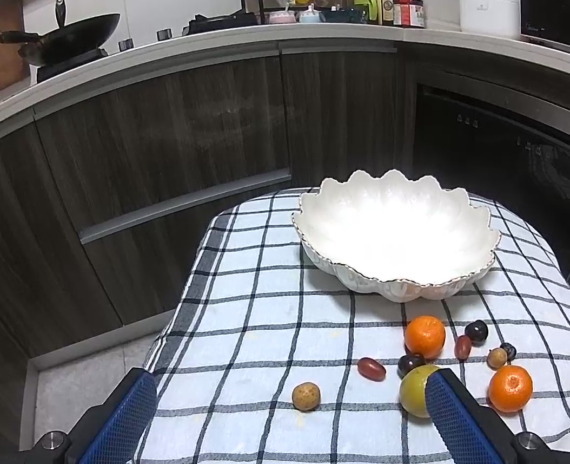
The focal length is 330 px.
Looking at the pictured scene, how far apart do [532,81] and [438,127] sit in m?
0.342

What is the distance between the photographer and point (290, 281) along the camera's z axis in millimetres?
428

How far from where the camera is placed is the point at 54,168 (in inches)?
24.58

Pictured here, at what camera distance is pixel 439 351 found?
0.973ft

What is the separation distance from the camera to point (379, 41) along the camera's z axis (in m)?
0.791

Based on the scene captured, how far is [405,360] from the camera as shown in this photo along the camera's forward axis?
285 millimetres

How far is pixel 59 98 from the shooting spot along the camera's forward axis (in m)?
0.560

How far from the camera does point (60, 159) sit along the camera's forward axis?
2.045 ft

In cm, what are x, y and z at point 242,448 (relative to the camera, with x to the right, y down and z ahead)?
(-3.8, 18.3, 23.9)

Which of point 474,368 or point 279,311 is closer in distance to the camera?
point 474,368

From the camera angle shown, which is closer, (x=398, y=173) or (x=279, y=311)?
(x=279, y=311)

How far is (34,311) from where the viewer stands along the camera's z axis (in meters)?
0.741

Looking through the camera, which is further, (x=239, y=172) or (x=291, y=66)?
(x=239, y=172)

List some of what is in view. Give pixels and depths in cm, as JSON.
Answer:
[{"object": "white scalloped bowl", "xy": [395, 239], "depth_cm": 48.0}, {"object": "small table", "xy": [273, 450], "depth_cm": 23.6}, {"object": "green apple", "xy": [416, 389], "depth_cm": 23.5}, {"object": "small brown fruit", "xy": [306, 396], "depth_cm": 26.5}, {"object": "wok", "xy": [78, 36], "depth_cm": 64.7}]

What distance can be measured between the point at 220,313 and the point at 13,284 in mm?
728

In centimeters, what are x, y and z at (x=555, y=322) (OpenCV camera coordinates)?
(34.2, 10.0, 30.5)

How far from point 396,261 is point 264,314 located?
0.637 feet

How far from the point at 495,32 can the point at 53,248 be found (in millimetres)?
1367
